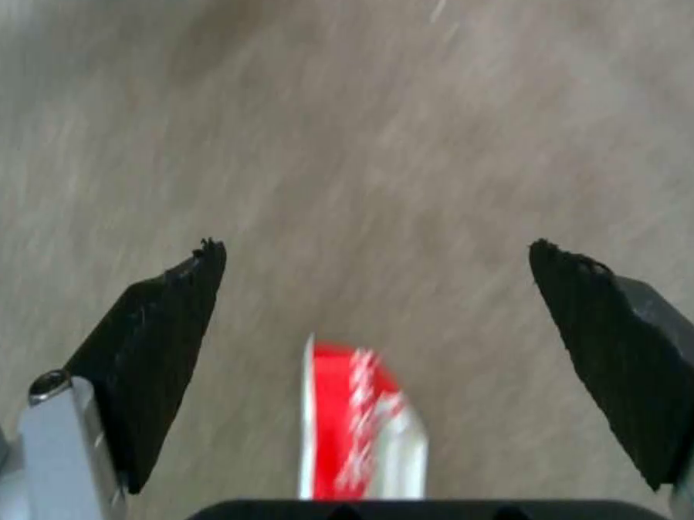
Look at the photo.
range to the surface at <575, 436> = 12.8 inches
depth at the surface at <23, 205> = 13.1 inches
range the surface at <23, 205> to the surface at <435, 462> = 15.6 inches
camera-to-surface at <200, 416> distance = 11.7 inches
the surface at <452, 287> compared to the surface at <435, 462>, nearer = the surface at <435, 462>
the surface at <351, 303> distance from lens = 13.3 inches
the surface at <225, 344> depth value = 12.4 inches
